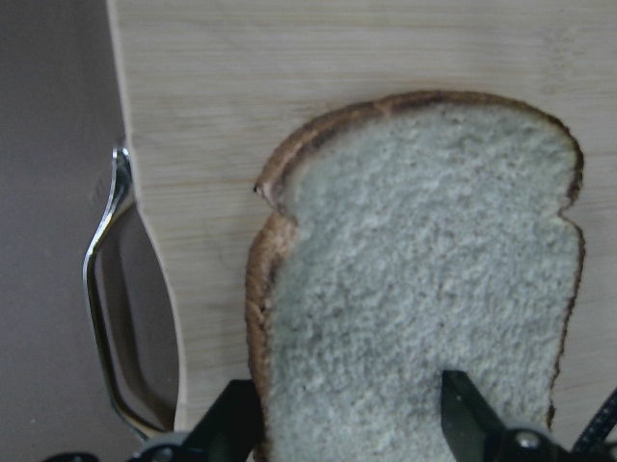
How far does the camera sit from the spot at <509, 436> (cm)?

Approximately 10.9 cm.

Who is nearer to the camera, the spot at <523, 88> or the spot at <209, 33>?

The spot at <209, 33>.

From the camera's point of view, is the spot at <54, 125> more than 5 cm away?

Yes.

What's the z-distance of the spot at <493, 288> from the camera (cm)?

Approximately 13.6 cm.

